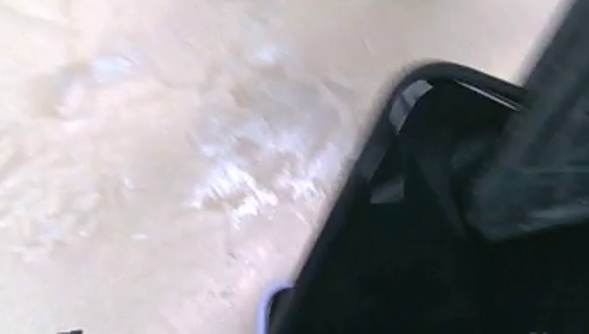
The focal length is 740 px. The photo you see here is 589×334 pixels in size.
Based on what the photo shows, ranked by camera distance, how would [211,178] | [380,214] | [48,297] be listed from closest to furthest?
[380,214]
[48,297]
[211,178]

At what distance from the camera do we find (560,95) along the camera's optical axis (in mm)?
154

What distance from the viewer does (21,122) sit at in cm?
34.6

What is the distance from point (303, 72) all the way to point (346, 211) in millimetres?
209

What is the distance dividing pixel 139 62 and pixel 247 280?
11.5 centimetres

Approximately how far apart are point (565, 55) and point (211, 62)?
0.753 feet

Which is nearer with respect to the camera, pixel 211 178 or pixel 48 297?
pixel 48 297

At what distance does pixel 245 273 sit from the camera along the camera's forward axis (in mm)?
339

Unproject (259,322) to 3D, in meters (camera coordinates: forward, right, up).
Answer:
(0.328, -0.015, -0.070)

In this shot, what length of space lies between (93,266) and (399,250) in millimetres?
204

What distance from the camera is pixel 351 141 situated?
1.182ft

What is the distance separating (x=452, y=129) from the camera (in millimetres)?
159

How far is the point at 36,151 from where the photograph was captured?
343 millimetres

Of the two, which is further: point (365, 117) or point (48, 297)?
point (365, 117)

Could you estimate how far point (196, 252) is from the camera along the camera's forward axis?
0.339 metres

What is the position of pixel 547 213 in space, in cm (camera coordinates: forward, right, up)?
(16.0, 5.6, -1.0)

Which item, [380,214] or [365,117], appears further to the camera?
[365,117]

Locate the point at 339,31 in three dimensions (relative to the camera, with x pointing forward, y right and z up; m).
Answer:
(0.374, 0.023, 0.067)

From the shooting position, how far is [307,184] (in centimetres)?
35.3

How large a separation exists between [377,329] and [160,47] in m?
0.229

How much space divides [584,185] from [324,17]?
0.772ft

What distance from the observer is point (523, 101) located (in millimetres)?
161

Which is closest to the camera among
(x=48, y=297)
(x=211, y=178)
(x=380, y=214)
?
(x=380, y=214)
